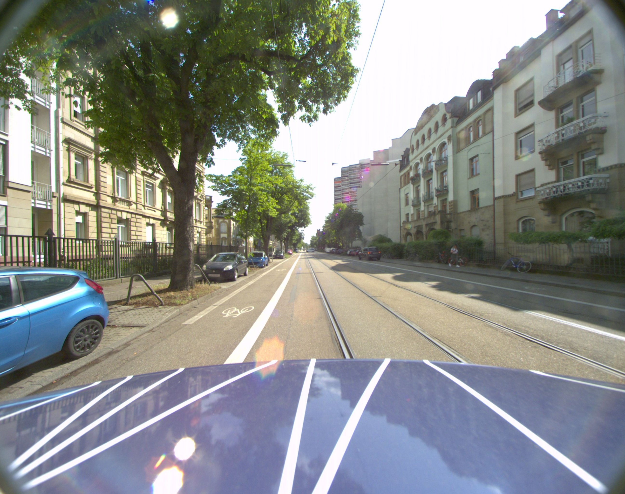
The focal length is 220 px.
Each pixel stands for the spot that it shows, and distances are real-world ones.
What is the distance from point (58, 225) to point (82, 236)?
187 cm

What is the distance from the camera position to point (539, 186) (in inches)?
651

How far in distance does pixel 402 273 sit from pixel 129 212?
835 inches

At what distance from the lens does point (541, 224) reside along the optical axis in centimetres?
1634

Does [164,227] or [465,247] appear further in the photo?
[164,227]

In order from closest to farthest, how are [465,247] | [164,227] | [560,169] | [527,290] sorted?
[527,290] < [560,169] < [465,247] < [164,227]

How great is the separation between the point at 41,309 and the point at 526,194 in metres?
26.6

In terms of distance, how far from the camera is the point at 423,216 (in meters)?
31.5

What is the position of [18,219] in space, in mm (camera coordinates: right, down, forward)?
(-14795, -1509, 11001)

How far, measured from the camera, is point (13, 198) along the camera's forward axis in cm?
1080

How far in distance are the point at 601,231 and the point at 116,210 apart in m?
28.0

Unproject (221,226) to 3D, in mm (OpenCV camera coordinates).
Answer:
(-17826, -4474, 42474)

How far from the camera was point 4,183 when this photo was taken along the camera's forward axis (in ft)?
34.7

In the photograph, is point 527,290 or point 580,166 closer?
point 527,290

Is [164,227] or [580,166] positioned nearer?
[580,166]

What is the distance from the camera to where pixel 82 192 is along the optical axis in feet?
46.8

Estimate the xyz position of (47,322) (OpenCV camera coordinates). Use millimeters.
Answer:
(-3646, 1001, 3005)

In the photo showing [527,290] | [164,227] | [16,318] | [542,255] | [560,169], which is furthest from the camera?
[164,227]

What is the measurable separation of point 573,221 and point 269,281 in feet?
67.4

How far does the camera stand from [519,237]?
43.2ft

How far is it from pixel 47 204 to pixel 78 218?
77.2 inches

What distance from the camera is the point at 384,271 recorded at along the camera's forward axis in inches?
608

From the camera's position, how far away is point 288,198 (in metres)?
23.4
